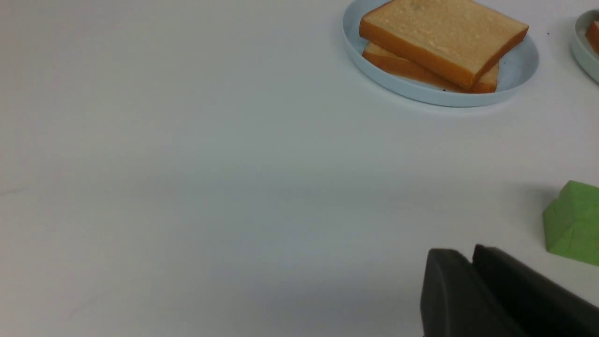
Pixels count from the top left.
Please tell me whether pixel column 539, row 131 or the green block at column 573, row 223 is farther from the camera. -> pixel column 539, row 131
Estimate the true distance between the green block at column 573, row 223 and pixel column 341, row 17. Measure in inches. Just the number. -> 11.7
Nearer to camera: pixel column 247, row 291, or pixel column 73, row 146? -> pixel column 247, row 291
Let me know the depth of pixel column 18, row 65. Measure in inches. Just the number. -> 13.4
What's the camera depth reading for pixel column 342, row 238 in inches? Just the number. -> 10.1
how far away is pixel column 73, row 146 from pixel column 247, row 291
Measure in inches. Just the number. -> 6.3
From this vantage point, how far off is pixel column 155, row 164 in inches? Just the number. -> 11.1
